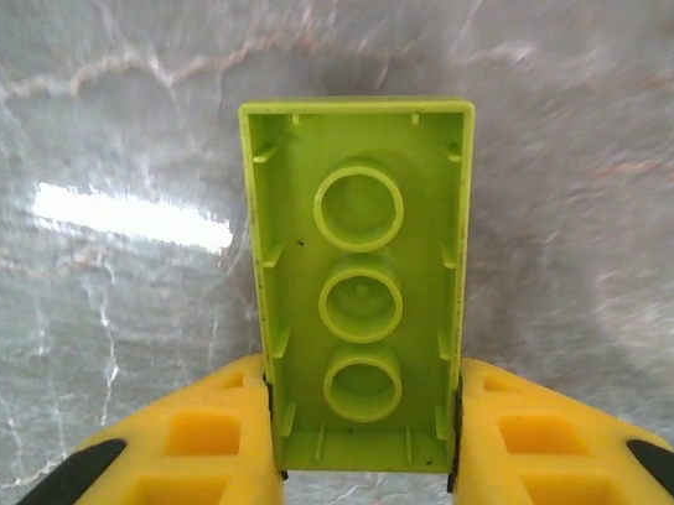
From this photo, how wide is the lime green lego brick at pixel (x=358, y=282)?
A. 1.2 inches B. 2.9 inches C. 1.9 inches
A
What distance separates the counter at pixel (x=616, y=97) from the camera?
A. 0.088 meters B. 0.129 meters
A
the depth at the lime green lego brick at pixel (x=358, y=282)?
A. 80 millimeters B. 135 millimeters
A
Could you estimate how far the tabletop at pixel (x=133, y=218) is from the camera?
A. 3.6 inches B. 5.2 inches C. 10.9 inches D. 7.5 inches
A
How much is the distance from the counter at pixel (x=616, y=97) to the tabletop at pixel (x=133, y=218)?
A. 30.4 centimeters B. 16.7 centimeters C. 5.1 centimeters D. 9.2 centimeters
D
